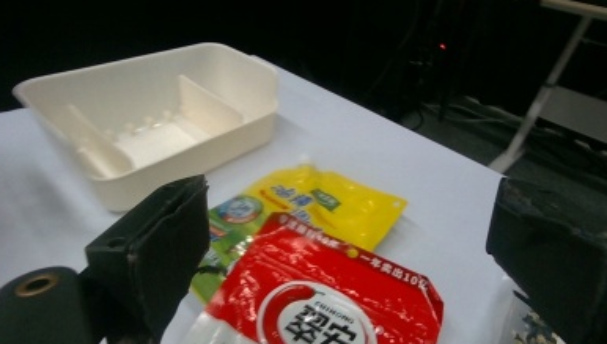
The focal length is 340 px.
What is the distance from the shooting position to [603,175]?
163.9 centimetres

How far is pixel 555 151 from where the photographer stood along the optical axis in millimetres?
1773

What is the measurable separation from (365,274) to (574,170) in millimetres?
1910

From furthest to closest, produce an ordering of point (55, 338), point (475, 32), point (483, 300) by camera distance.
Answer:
1. point (475, 32)
2. point (483, 300)
3. point (55, 338)

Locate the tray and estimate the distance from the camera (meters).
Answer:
[145, 118], 0.440 meters

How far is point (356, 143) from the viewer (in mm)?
471

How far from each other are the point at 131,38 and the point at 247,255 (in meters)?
1.212

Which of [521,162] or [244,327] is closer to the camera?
[244,327]

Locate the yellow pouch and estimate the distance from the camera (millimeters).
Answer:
(320,200), 353 millimeters

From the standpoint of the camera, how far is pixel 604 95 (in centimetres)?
136.5

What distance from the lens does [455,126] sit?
74.06 inches

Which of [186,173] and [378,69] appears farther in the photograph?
[378,69]

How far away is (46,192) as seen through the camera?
1.142 feet

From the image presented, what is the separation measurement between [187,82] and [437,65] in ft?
5.799

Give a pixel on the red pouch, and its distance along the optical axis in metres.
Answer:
[327, 321], 0.241 metres

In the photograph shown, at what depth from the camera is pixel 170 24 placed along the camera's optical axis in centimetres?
127.1

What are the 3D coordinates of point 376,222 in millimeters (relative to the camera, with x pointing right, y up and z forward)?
(70, -48, 326)

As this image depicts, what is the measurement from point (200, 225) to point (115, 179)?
25.3 centimetres

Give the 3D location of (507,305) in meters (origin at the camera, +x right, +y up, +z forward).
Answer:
(0.176, -0.115, 0.285)

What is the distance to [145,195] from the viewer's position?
1.091 ft
